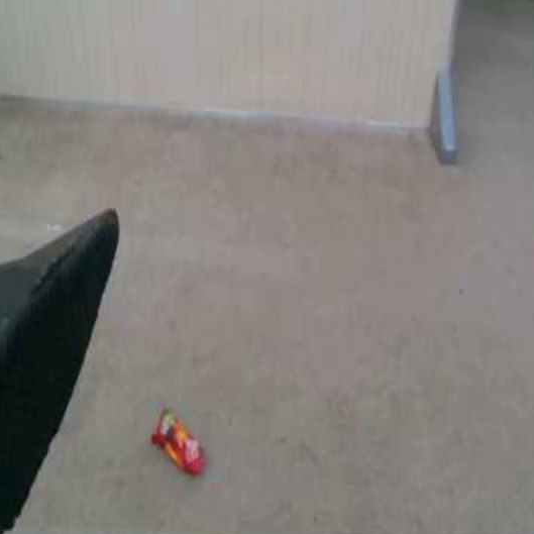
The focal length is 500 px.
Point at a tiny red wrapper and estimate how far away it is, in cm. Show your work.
Location: (179, 443)
Edges: (157, 422), (203, 468)
Apparent size = sqrt((203 - 157)**2 + (468 - 422)**2) = 65 px
Real size ~ 6.8 cm
Depth = focal length * real size / apparent size = 500 * 6.8 / 65 = 52.3 cm
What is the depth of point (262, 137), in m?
1.088
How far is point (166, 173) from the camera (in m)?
0.951
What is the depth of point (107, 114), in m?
1.125
